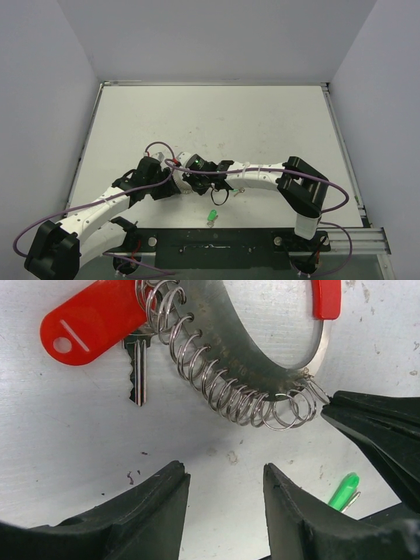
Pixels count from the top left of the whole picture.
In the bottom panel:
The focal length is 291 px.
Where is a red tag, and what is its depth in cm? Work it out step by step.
Location: (95, 317)
Endpoints: (47, 352), (135, 293)
Size in pixels = sqrt((135 - 47)^2 + (352 - 293)^2) = 106 px
Physical size: about 4.2 cm
Distance = focal length * physical size / size in pixels = 291 * 4.2 / 106 = 11.5 cm
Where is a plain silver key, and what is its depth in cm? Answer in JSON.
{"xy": [138, 371], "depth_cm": 13.5}
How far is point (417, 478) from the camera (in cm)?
11.6
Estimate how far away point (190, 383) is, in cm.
14.9
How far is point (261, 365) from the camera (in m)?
0.16
